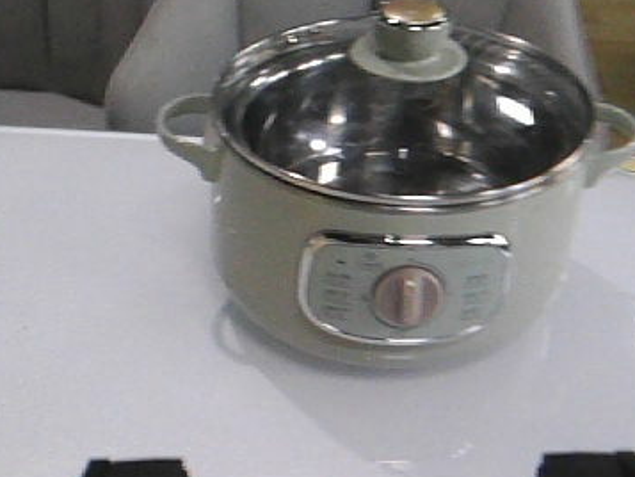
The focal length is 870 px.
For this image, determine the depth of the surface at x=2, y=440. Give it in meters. ~0.512 m
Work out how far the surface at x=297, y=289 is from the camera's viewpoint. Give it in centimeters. ~50.9 cm
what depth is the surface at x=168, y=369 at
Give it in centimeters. ~56.2 cm
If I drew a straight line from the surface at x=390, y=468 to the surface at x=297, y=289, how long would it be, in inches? ~4.6 in
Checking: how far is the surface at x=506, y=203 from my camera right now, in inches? ~18.9 in
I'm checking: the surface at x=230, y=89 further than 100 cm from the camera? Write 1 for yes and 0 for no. 0
